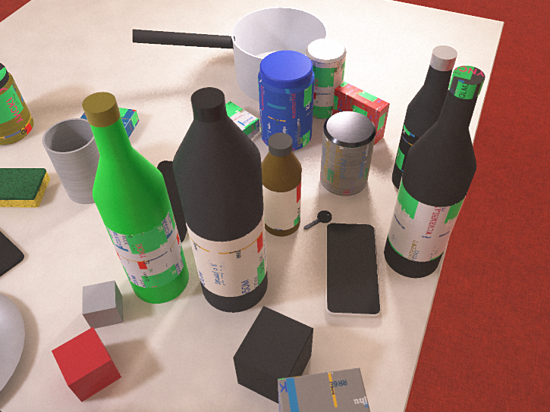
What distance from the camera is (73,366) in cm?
57.9

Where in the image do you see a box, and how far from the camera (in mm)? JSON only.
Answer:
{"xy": [363, 105], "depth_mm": 826}

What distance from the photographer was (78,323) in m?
0.67

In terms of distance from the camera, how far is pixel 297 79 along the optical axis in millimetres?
751

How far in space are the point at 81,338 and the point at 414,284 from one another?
0.42 m

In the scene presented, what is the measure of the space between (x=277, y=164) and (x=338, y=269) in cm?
16.8

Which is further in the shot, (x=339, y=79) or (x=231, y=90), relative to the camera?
(x=231, y=90)

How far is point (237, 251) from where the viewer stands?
0.57 meters

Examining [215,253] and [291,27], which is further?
[291,27]

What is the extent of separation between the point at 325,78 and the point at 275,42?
0.758 ft

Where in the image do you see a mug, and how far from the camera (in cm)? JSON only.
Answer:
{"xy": [75, 162], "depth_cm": 72.8}

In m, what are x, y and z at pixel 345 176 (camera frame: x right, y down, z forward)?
(0.103, -0.042, 0.758)

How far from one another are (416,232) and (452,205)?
60mm

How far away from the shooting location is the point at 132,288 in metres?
0.69

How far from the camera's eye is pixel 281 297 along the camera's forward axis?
0.69 metres

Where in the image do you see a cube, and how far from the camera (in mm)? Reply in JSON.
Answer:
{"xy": [86, 364], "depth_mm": 580}

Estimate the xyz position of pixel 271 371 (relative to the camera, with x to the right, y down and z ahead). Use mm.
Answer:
(-3, 173, 545)

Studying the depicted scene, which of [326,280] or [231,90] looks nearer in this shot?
[326,280]

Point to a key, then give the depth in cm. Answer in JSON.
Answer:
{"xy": [321, 219], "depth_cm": 76.3}

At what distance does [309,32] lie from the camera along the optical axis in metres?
0.98

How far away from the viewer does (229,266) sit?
0.59 metres
